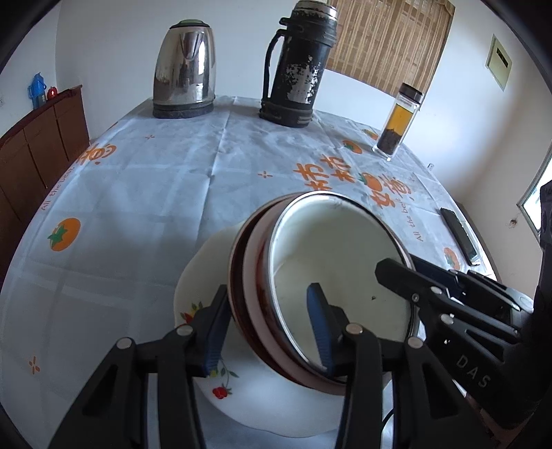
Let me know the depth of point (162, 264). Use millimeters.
about 182 mm
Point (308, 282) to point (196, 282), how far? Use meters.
about 0.076 m
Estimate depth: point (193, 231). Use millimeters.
about 212 mm
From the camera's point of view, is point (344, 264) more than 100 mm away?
yes
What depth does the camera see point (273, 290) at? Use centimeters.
about 8.0 cm
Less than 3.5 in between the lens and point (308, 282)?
no
